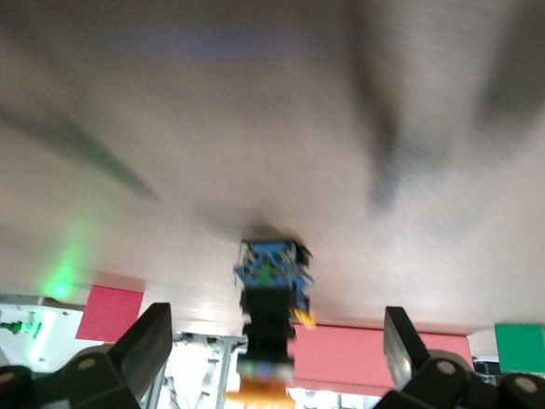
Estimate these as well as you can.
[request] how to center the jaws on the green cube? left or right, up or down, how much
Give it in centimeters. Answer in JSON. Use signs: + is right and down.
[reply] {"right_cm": 26.0, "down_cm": 13.5}
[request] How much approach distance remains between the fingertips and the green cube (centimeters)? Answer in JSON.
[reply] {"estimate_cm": 22.5}
